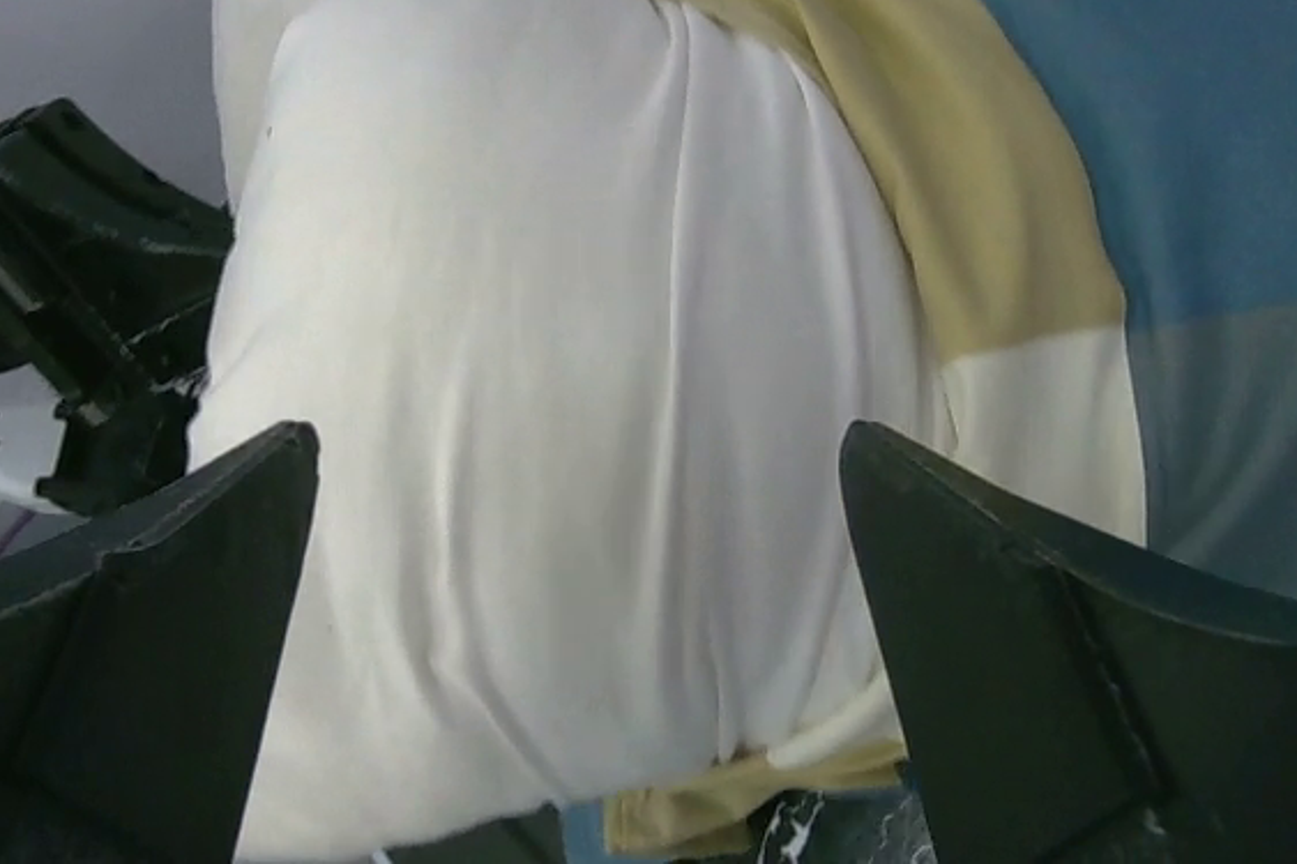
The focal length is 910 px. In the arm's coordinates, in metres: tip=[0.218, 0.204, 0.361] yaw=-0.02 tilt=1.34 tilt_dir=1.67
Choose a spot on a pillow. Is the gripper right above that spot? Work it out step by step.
Pillow: pixel (558, 404)
Where the gripper would land: (721, 524)
Offset right in the picture ≈ -0.027 m
Offset up in the picture ≈ 0.024 m
Picture right, in the arm's axes = (cos(yaw), sin(yaw)) = (cos(-0.02), sin(-0.02)) = (1.000, -0.020)
Picture up, in the arm's axes = (-sin(yaw), cos(yaw)) = (0.020, 1.000)
Move = offset right × picture right + offset up × picture up = -0.027 × (1.000, -0.020) + 0.024 × (0.020, 1.000) = (-0.027, 0.025) m
Goal = tip + move = (0.218, 0.204) + (-0.027, 0.025) = (0.191, 0.229) m
Length of the move = √((-0.027)² + 0.025²) = 0.037 m
Lined up (within 0.02 m)? 0.037 ≥ 0.02, so no
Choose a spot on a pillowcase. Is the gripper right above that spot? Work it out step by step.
Pillowcase: pixel (1042, 150)
Where the gripper would land: (721, 524)
Offset right in the picture ≈ 0.085 m
Offset up in the picture ≈ 0.088 m
Picture right, in the arm's axes = (cos(yaw), sin(yaw)) = (cos(-0.02), sin(-0.02)) = (1.000, -0.020)
Picture up, in the arm's axes = (-sin(yaw), cos(yaw)) = (0.020, 1.000)
Move = offset right × picture right + offset up × picture up = 0.085 × (1.000, -0.020) + 0.088 × (0.020, 1.000) = (0.087, 0.086) m
Goal = tip + move = (0.218, 0.204) + (0.087, 0.086) = (0.305, 0.290) m
Length of the move = √(0.087² + 0.086²) = 0.122 m
Lined up (within 0.02 m)? 0.122 ≥ 0.02, so no
